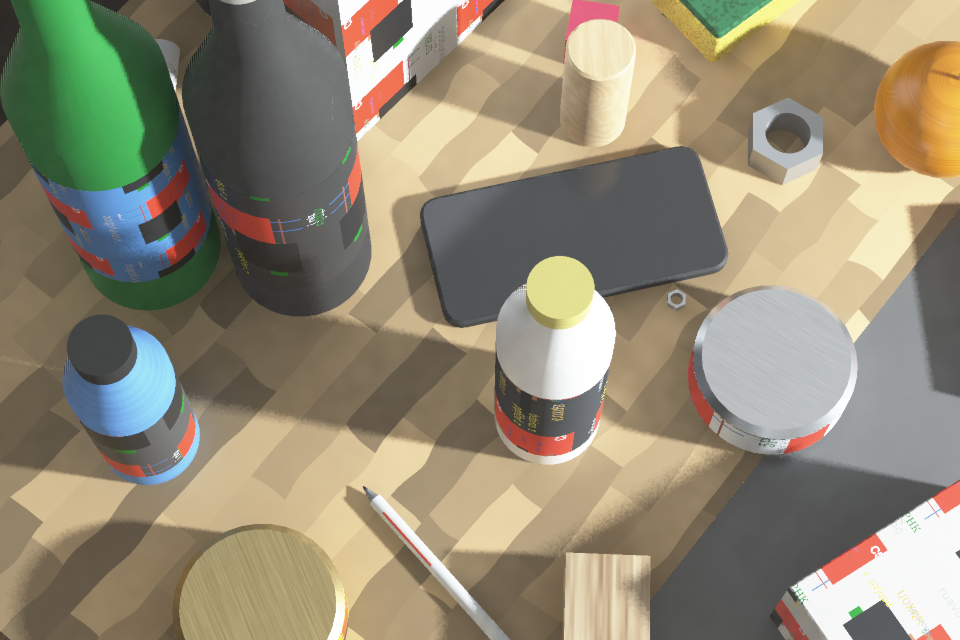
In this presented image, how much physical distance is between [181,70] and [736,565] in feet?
1.369

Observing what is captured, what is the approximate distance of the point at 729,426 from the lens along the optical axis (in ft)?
3.097

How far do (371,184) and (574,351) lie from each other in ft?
0.764

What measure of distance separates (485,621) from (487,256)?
0.655ft

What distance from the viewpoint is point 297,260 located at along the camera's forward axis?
92.5cm

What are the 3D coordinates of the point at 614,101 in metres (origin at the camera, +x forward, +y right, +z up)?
(0.985, 0.072, 0.117)

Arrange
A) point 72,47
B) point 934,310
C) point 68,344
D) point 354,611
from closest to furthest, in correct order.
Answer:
point 72,47
point 68,344
point 354,611
point 934,310

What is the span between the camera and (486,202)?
1.011 m

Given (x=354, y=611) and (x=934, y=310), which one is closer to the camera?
(x=354, y=611)

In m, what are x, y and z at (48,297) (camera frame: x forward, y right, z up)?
(0.999, -0.234, 0.012)

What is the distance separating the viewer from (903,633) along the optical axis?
2.844 ft

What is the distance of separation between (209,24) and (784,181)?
13.39 inches

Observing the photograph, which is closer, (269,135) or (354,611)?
(269,135)

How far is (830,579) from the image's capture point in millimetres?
876

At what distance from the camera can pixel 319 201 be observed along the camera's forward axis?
87.3cm

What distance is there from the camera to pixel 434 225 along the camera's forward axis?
1006 millimetres

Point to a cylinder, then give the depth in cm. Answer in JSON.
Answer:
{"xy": [596, 82], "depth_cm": 96.2}

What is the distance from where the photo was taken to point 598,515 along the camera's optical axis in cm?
95.5
